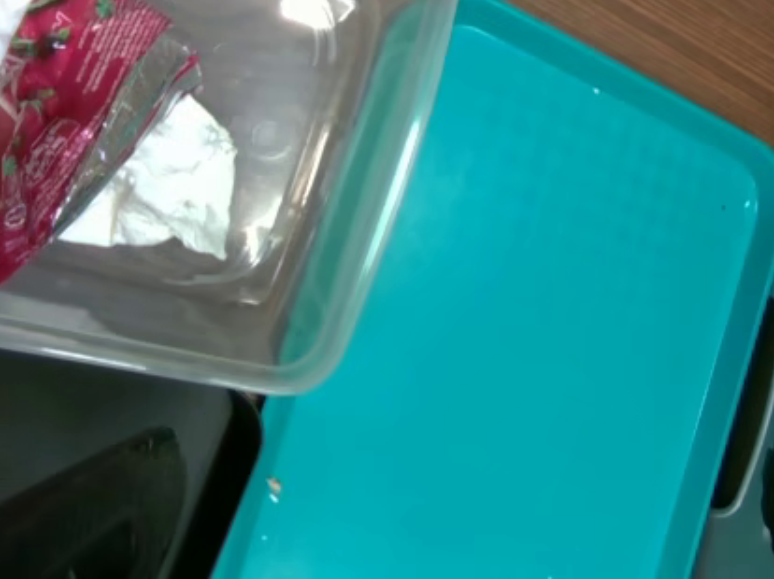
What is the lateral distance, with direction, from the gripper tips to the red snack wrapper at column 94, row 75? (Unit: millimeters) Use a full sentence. Centering the tool tip on the red snack wrapper at column 94, row 75 calls for a sideways translation of 134 millimeters left.
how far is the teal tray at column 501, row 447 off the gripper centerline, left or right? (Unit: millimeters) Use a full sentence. To line the gripper up with the teal tray at column 501, row 447, it needs to move 14 millimeters right.
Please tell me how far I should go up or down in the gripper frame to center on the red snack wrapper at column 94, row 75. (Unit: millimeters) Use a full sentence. In the tool frame, the up-or-down offset from the tool line to the red snack wrapper at column 94, row 75 is 33 millimeters up.
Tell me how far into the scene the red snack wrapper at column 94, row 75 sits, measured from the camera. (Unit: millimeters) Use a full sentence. The scene depth at the red snack wrapper at column 94, row 75 is 211 millimeters.
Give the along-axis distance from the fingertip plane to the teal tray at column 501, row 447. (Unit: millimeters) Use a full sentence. The fingertips would draw level with the teal tray at column 501, row 447 after a forward move of 198 millimeters.
